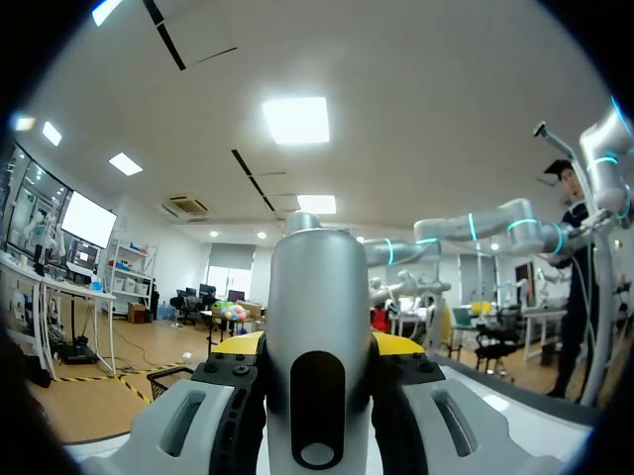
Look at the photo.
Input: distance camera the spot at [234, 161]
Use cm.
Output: 244.1
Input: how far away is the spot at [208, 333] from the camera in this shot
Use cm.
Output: 382.3
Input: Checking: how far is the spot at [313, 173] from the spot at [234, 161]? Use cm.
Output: 109.0
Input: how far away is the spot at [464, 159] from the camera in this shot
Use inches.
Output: 79.8
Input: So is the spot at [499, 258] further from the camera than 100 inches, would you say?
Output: Yes
